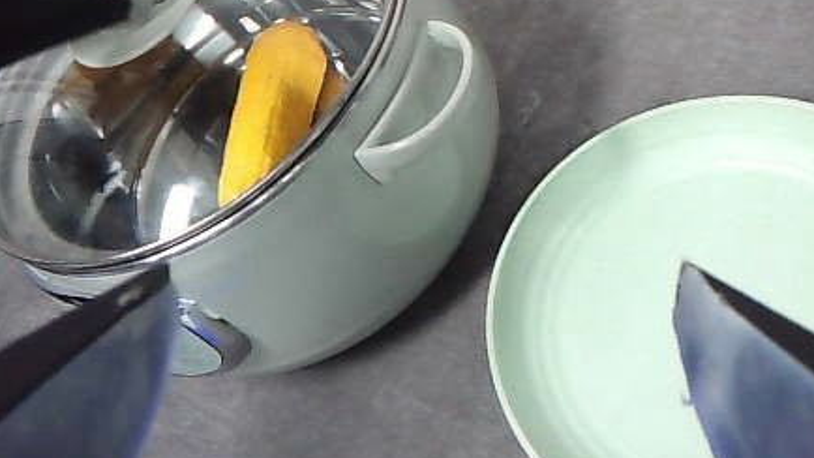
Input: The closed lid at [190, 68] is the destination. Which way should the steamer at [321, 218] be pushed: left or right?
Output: Left.
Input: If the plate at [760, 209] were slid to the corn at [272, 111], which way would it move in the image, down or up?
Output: Up.
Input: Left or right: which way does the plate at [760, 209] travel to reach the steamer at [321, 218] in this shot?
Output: Left.
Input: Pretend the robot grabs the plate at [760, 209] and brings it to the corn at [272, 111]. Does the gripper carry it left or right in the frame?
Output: Left.
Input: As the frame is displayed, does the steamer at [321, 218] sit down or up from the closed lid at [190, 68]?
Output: Down.
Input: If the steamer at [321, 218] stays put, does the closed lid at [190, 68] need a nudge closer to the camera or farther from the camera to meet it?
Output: Closer.
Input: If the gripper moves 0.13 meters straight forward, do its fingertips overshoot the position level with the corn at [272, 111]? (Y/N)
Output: N.
